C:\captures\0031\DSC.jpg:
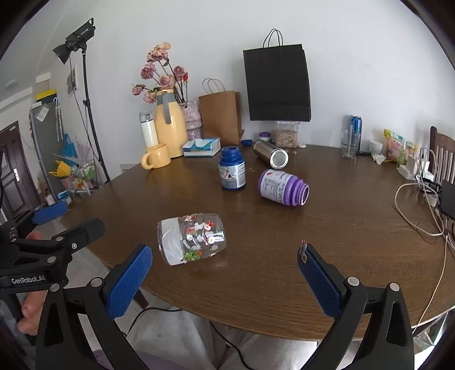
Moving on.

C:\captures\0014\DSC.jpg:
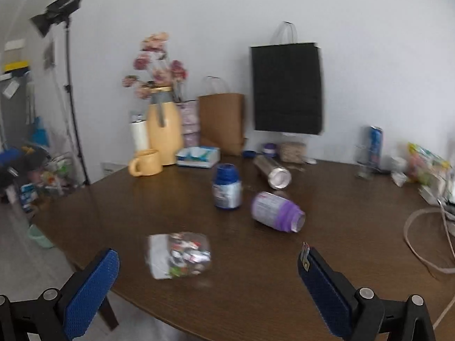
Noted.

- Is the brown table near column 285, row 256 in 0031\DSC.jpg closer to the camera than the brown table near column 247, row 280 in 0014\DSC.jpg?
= Yes
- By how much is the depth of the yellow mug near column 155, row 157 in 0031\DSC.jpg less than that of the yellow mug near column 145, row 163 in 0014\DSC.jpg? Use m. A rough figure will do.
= 0.10
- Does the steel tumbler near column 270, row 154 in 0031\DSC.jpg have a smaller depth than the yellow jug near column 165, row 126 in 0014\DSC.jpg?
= Yes
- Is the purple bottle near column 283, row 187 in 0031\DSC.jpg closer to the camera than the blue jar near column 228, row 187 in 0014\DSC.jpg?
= Yes
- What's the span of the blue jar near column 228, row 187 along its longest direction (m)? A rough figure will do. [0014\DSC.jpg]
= 0.11
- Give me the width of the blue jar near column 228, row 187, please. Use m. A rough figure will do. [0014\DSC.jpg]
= 0.07
